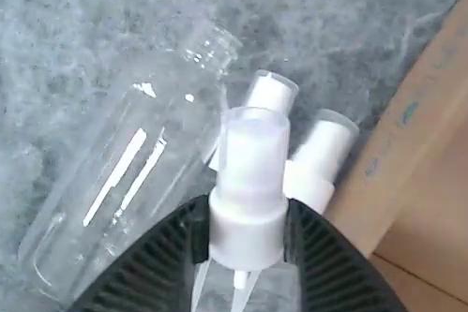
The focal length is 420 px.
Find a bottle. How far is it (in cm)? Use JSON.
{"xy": [150, 140], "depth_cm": 17.7}
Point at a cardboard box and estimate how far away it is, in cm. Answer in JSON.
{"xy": [456, 172], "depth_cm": 18.0}
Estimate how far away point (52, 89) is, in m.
0.172
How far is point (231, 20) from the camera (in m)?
0.166
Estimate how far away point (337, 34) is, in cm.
16.5
